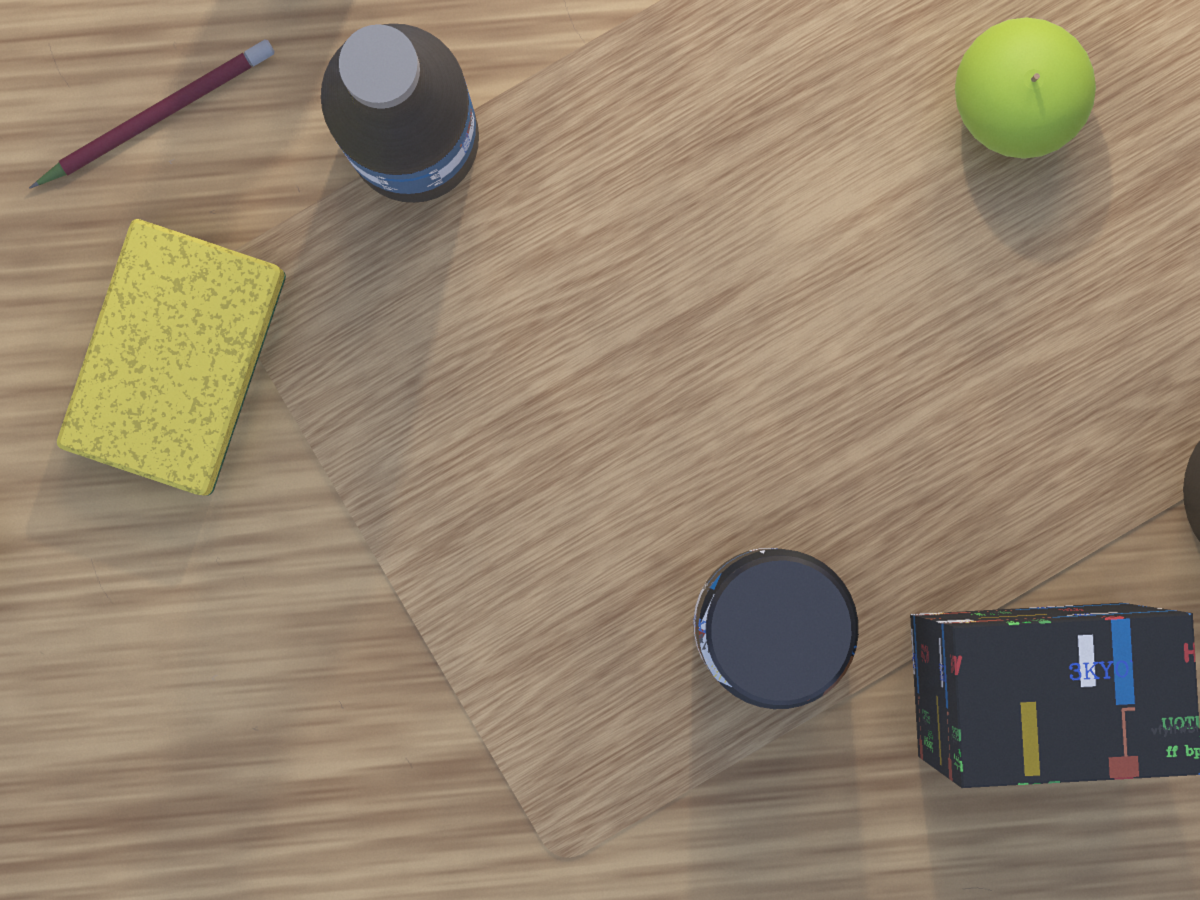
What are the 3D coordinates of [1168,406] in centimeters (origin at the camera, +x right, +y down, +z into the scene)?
(25.7, -2.0, 145.8)

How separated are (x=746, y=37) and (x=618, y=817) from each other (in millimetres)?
358

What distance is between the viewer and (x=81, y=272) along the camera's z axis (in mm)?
1461

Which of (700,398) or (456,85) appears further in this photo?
(700,398)

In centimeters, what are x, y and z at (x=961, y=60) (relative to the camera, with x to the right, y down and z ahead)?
(16.1, -17.4, 143.7)

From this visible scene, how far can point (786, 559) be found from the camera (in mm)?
1356

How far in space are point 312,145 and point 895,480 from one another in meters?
0.305

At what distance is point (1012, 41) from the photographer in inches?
55.50

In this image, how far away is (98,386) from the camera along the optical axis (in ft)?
4.684

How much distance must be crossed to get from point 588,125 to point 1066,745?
373mm

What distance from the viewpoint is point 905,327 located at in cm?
145.9

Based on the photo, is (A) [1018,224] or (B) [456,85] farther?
(A) [1018,224]

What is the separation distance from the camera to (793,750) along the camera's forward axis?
1.456 metres

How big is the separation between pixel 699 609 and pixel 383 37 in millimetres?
305

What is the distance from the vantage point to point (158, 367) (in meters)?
1.428

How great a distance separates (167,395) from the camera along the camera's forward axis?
1428 mm
